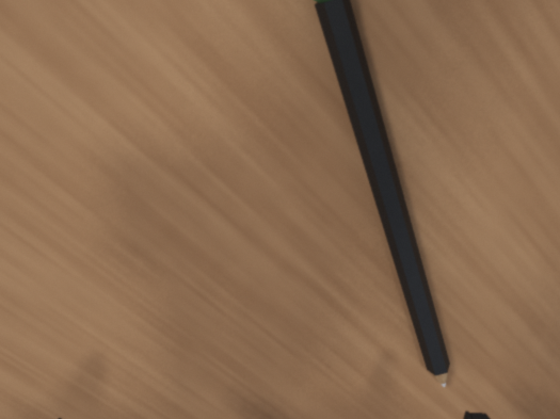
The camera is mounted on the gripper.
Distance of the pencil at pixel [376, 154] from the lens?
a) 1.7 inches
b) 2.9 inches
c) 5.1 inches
c)
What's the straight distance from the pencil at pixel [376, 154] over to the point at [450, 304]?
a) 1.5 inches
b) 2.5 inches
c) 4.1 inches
b)
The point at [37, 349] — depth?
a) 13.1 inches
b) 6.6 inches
b)
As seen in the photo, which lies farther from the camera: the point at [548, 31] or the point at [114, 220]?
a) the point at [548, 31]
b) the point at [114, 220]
b)
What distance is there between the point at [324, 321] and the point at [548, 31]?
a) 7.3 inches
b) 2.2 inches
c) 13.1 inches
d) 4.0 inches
d)
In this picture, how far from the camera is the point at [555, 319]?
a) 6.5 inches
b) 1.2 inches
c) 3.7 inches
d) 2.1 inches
a)
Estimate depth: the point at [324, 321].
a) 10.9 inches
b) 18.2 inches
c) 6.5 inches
c)
